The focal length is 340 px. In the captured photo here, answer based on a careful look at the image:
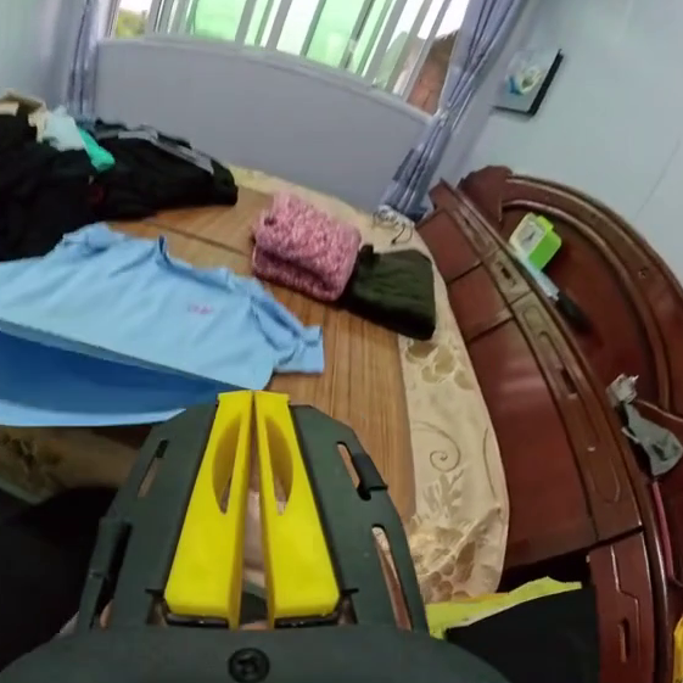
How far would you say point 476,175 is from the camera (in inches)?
68.82

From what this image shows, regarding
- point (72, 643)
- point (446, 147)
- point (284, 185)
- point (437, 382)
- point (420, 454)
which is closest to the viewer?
point (72, 643)

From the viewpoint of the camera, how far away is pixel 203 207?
1.084 m

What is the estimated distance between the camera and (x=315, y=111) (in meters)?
1.940

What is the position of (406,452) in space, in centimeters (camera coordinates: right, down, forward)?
(13.7, 21.7, 66.6)

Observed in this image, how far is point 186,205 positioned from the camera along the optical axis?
3.417 ft

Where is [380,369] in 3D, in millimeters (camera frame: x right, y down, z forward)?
(96, 66, 838)

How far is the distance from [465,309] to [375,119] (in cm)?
158.5

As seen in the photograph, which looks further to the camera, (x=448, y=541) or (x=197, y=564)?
(x=448, y=541)

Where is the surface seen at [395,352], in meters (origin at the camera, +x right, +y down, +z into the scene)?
(0.144, 0.027, 0.918)

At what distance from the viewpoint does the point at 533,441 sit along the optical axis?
0.636m

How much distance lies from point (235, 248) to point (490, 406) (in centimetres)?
79.6

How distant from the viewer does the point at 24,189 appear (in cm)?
54.1

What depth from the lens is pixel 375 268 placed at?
1.090 metres

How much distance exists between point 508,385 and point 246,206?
1.053 m

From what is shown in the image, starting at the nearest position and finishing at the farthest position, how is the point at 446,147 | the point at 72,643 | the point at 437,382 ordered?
1. the point at 72,643
2. the point at 437,382
3. the point at 446,147

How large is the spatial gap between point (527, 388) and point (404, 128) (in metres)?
1.927

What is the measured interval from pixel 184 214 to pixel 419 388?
0.885 meters

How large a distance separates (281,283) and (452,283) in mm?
635

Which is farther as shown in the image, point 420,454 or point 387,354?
point 387,354

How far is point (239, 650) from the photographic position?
3.6 cm

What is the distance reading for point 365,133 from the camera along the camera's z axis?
2022 millimetres

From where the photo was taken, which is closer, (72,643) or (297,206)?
(72,643)
